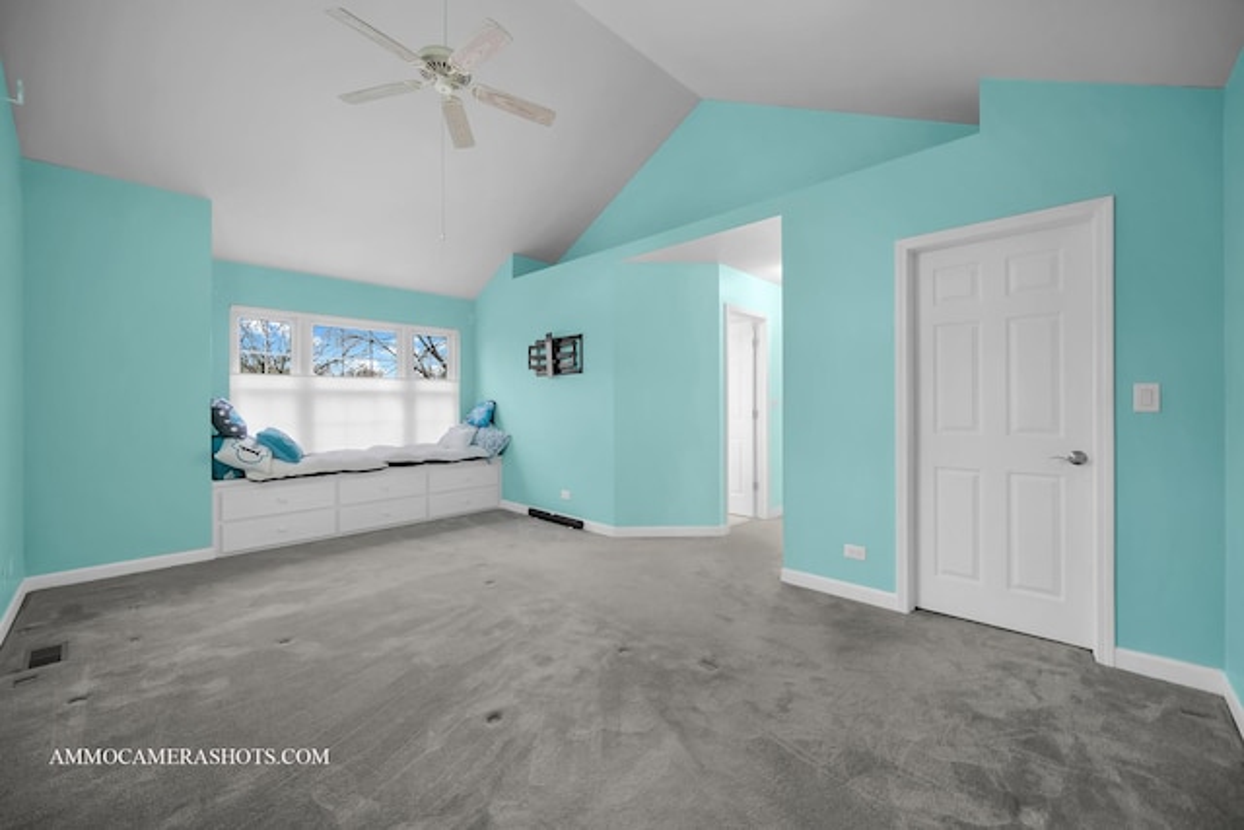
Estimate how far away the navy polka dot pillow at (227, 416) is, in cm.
425.8
